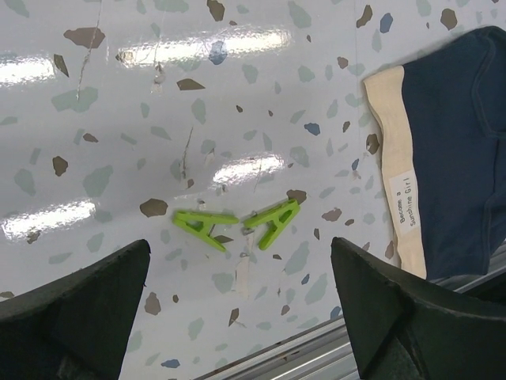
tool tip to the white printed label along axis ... 12.7 centimetres
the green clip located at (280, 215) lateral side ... Right
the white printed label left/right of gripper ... Right
